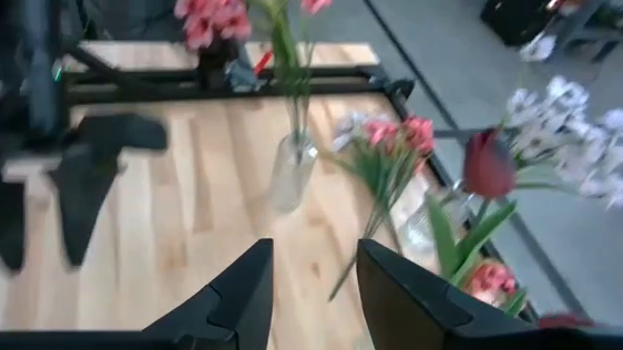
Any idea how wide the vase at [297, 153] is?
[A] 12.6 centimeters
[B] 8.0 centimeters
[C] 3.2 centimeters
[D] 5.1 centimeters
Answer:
[D]
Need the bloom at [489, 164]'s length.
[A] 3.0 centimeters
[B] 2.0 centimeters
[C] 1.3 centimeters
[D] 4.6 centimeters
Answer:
[D]
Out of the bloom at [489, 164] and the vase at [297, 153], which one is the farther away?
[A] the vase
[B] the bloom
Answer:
[A]
